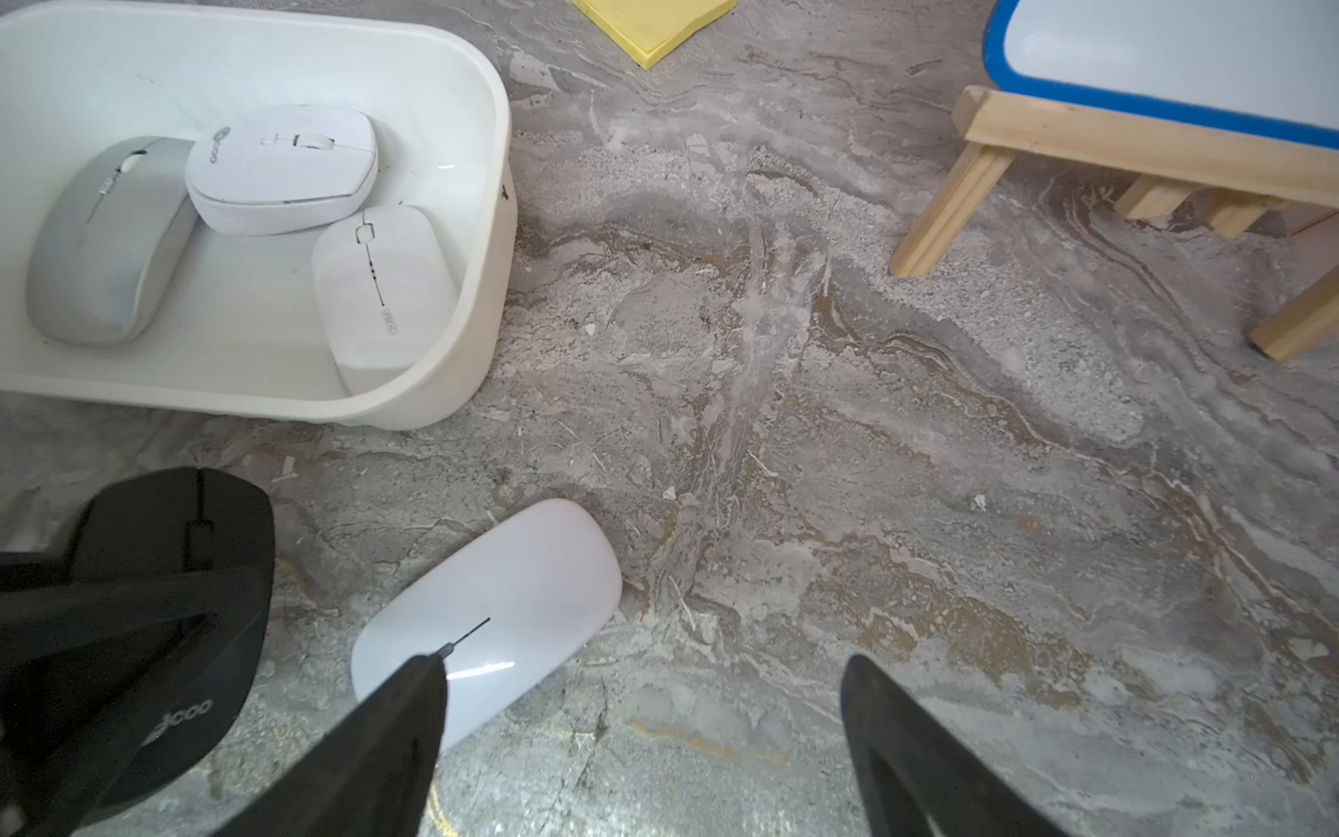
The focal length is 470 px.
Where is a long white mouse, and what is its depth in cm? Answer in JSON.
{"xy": [523, 594], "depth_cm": 18.6}
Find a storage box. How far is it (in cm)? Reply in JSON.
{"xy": [109, 71], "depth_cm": 22.6}
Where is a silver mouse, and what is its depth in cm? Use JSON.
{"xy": [123, 216], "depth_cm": 23.2}
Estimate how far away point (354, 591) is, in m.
0.208
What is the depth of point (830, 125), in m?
0.276
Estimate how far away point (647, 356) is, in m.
0.237
